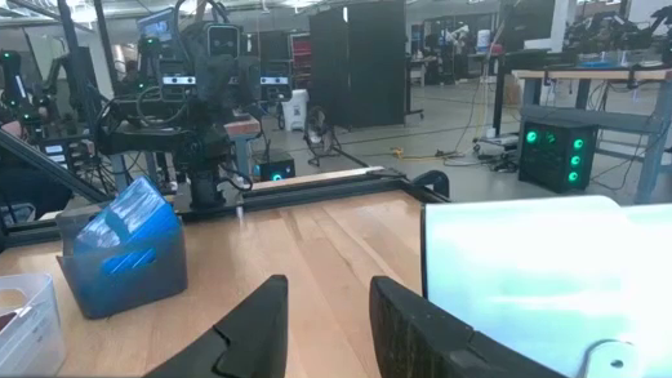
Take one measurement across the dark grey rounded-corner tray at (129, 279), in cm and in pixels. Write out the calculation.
Actual size ≈ 12.7 cm
Edges: (60, 267), (184, 249)
Apparent size = sqrt((184 - 60)^2 + (267 - 249)^2) = 125 px
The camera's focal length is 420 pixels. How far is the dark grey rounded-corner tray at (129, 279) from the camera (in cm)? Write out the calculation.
Depth = focal length * actual size / apparent size = 420 * 12.7 / 125 = 42.7 cm
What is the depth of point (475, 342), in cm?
7.1
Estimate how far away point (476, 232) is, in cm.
20.4
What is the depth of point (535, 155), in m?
3.391
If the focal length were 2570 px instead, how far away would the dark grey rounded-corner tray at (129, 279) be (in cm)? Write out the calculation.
Depth = focal length * actual size / apparent size = 2570 * 12.7 / 125 = 261.1 cm
